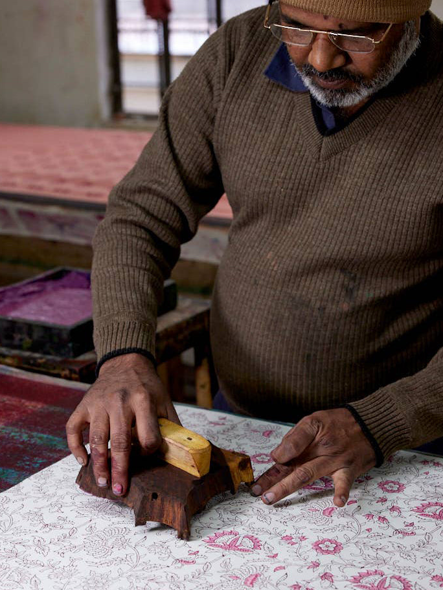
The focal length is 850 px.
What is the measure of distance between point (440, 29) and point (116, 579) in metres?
1.05

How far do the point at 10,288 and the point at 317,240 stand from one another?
3.28 feet

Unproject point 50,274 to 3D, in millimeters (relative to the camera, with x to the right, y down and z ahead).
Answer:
(-466, -55, 2320)

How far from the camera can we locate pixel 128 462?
1181mm

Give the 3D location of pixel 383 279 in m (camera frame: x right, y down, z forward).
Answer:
(0.28, -0.03, 1.45)

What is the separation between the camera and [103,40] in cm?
656

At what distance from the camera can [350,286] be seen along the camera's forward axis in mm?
1458

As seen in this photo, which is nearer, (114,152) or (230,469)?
(230,469)

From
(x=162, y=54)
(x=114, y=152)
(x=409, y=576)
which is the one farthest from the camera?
(x=162, y=54)

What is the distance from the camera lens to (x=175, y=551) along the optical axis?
1.09 m

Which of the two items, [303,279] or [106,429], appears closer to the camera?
[106,429]

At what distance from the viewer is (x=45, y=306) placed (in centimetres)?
210

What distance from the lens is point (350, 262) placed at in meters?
1.44

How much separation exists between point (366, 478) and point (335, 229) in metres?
0.42

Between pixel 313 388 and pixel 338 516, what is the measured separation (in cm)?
39

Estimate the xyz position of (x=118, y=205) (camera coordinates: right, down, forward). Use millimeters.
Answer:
(-196, -171, 1618)

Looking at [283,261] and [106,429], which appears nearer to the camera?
[106,429]

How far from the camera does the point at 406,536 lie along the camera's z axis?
111cm

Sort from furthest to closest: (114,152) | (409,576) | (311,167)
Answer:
(114,152) → (311,167) → (409,576)

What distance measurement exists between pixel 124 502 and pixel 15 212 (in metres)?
2.65

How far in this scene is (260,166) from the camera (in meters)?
1.51

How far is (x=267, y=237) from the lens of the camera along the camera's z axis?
1522mm

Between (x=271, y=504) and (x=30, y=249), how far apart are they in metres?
2.87
